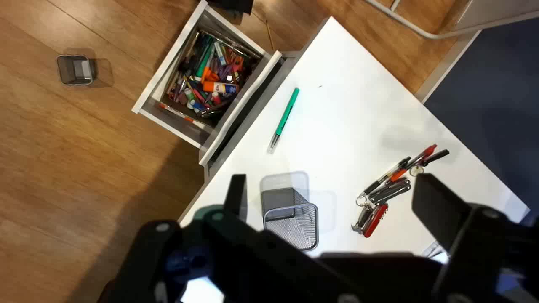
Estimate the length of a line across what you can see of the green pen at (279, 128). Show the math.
Real size ≈ 13.5 cm
Endpoints: (269, 152), (298, 88)
Apparent size = sqrt((298 - 269)^2 + (152 - 88)^2) = 70 px
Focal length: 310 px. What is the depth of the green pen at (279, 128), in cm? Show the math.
Distance from the camera = focal length * real size / apparent size = 310 * 13.5 / 70 = 59.8 cm
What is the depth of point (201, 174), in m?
1.358
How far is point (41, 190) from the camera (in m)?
1.239
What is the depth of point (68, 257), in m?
1.348
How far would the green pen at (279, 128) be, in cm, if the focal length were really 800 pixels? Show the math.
Distance from the camera = focal length * real size / apparent size = 800 * 13.5 / 70 = 154.3 cm
